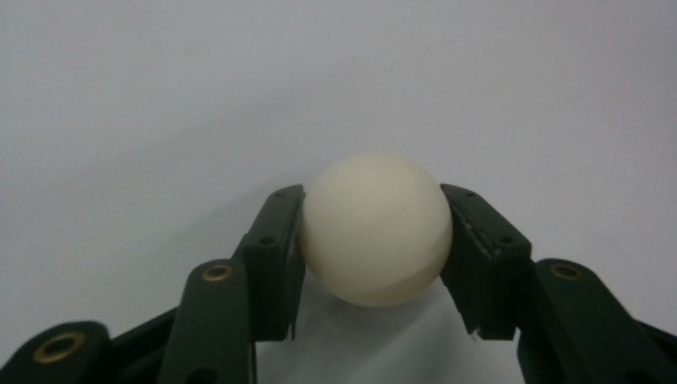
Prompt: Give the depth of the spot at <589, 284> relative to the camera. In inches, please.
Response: The spot at <589, 284> sits about 2.5 in away.

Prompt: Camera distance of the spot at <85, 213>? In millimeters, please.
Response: About 113 mm.

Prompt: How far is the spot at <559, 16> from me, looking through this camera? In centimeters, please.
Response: It's roughly 21.7 cm from the lens.

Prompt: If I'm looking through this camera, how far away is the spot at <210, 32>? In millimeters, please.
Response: Close to 165 mm.

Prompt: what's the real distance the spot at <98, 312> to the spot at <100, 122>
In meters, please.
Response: They're about 0.073 m apart.

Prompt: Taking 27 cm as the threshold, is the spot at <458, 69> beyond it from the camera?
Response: no

